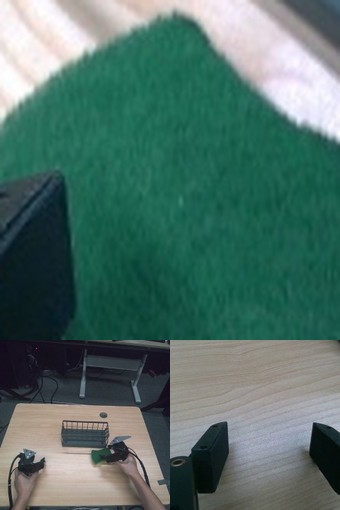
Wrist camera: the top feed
Q1. What distance is the spot at <282, 4> from the camera at in centimetres? Just the number.
A1. 16.4

Q2. What distance is there between the green sponge @ <258, 298> and the spot at <282, 4> in centimetres? Just the number.
A2. 9.0

Q3. please estimate depth for the green sponge @ <258, 298>
[centimetres] Just the number.
A3. 9.8

Q4. What's the camera's distance to the spot at <14, 17> in centimetres? Just the number.
A4. 18.2

